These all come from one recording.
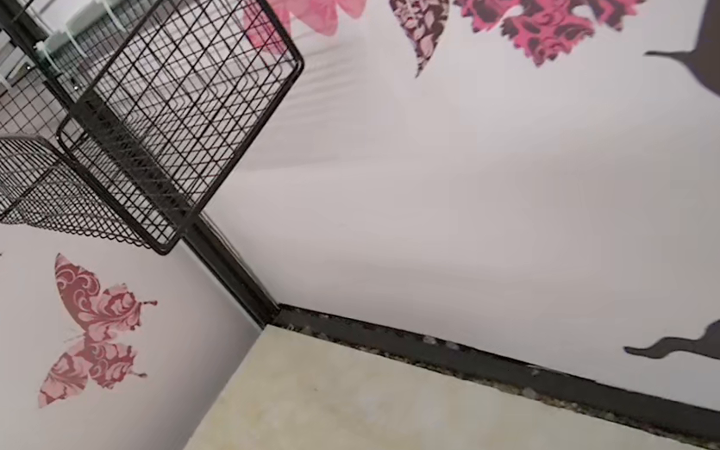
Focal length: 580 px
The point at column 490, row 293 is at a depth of 0.544 m.
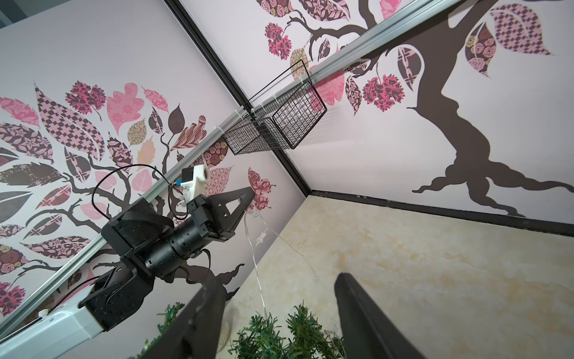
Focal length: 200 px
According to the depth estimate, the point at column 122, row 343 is 0.616 m from the camera.
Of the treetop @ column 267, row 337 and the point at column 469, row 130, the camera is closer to the treetop @ column 267, row 337.
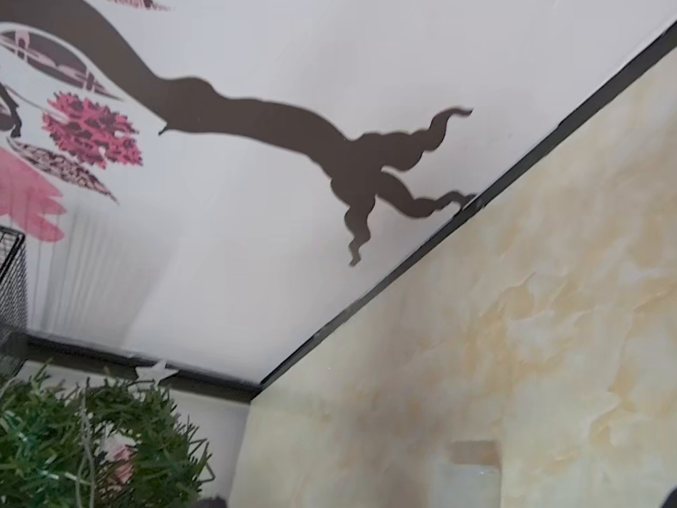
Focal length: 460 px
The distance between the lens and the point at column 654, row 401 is 0.191 m.
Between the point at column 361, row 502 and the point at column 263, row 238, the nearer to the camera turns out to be the point at column 361, row 502.
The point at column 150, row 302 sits 0.735 m from the camera.
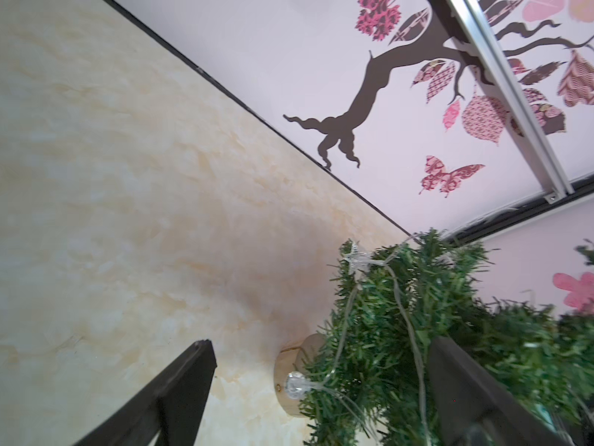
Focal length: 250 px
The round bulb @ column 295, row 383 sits 0.196 m from the camera.
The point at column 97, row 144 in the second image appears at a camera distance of 0.578 m.
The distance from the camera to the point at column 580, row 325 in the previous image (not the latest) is 0.248 m.
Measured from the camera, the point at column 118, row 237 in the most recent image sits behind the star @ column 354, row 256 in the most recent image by 0.062 m.
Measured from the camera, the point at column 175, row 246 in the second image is 0.334 m away.
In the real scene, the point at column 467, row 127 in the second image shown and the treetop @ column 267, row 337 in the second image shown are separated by 0.479 m, point to point.
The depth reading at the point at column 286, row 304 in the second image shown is 0.571 m.
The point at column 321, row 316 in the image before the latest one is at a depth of 0.697 m.
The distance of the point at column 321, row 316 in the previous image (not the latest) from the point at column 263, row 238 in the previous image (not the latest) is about 0.168 m.
